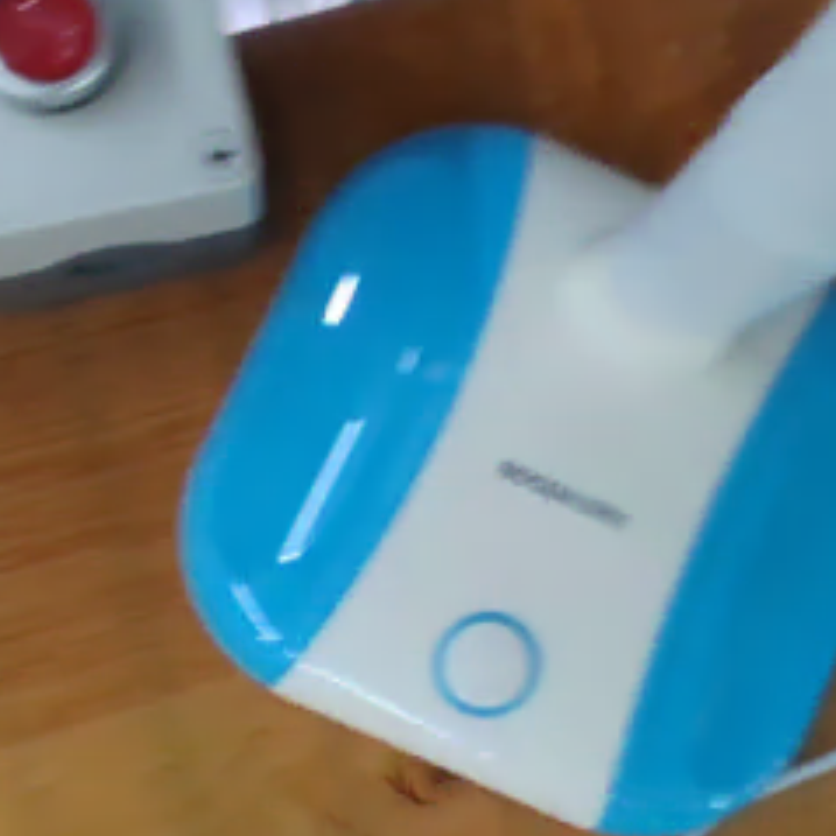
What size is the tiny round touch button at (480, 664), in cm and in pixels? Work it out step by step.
Physical size ≈ 2.6 cm
Endpoints: (435, 664), (540, 664)
Size in the image = 540 - 435 = 105 px
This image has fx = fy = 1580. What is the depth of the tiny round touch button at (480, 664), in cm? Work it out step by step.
Distance from the camera = focal length · physical size / size in the image = 1580 · 2.6 / 105 = 39.1 cm
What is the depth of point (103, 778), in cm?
40.6
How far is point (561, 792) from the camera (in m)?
0.395
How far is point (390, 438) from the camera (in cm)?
38.8
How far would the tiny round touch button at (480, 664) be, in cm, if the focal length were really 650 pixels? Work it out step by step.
Distance from the camera = focal length · physical size / size in the image = 650 · 2.6 / 105 = 16.1 cm
